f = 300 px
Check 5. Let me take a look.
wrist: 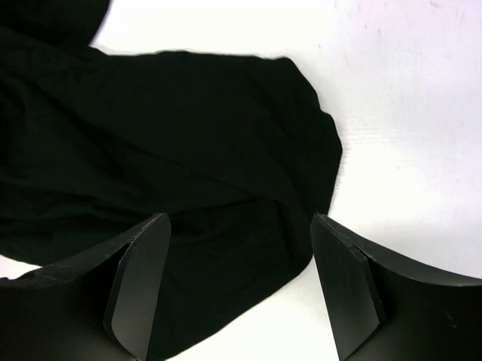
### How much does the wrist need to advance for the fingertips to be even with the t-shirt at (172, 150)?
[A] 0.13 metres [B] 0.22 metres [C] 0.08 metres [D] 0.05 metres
A

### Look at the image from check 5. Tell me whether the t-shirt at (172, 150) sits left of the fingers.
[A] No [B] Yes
B

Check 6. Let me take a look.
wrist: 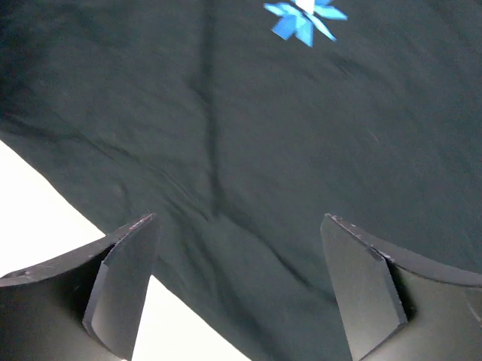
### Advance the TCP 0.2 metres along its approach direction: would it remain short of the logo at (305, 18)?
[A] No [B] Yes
A

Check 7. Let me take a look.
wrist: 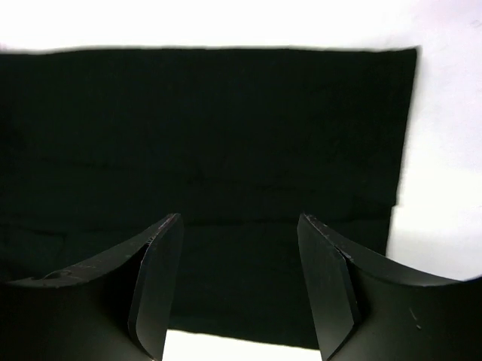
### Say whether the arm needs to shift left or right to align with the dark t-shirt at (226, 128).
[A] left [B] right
A

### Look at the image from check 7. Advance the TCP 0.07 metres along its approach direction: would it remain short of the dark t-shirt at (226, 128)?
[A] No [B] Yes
B

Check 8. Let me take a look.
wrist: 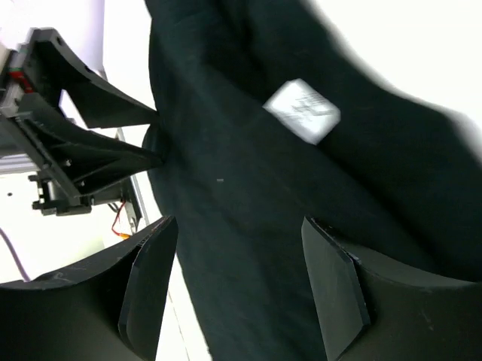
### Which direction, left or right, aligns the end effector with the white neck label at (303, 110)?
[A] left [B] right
B

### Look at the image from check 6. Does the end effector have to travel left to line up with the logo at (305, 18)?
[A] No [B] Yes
A

